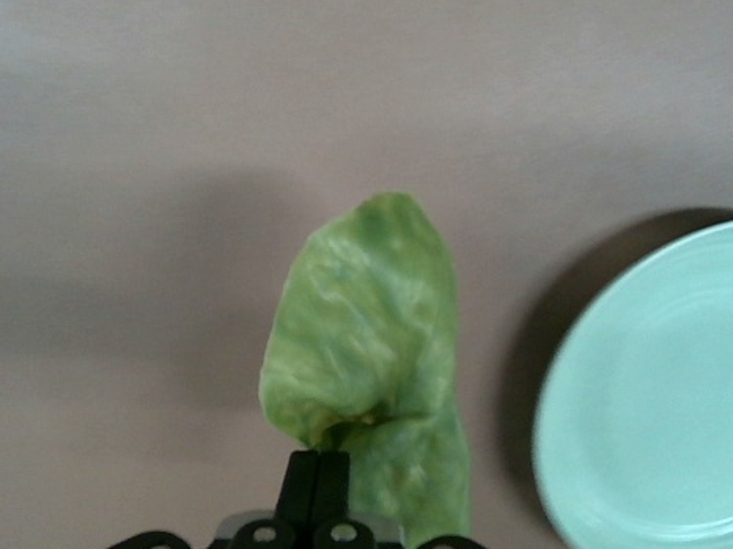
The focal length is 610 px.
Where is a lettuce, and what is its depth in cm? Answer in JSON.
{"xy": [357, 370], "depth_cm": 15.2}
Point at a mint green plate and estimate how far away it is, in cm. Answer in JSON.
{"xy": [696, 420], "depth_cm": 30.9}
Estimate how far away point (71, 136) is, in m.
0.25
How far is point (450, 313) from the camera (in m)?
0.16
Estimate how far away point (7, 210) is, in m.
0.26
